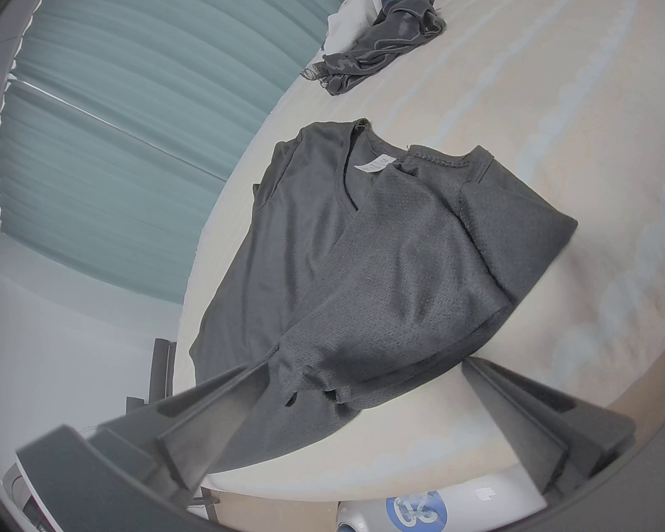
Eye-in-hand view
**Question:** Does the gap between the lens and the spot at pixel (208, 370) exceed 20 centimeters? (yes/no)
**Answer:** yes

**Question:** Is the camera more than 6 centimeters away from the spot at pixel (438, 183)? (yes/no)
**Answer:** yes

**Question:** What's nearer the camera in this picture, the spot at pixel (261, 422) or the spot at pixel (450, 386)? Answer in a sentence.
**Answer:** Of the two, the spot at pixel (261, 422) and the spot at pixel (450, 386), the one nearest the camera is the spot at pixel (450, 386).

**Question:** Depth estimate for the spot at pixel (532, 252), please. Answer in a sentence.
**Answer:** The camera's distance to the spot at pixel (532, 252) comes out to 6.9 centimeters.

**Question:** Find the real distance, not the image one, between the spot at pixel (328, 449) and the spot at pixel (532, 252). Answer in a sentence.
**Answer:** The estimated distance from the spot at pixel (532, 252) to the spot at pixel (328, 449) is 17.8 centimeters.

**Question:** Say the depth of the spot at pixel (328, 449). Answer in a sentence.
**Answer:** The spot at pixel (328, 449) has a depth from the camera of 13.3 centimeters.

**Question:** How far into the scene is the spot at pixel (477, 117), counting from the camera? Answer in a sentence.
**Answer:** The estimated depth of the spot at pixel (477, 117) from the camera is 11.3 centimeters.

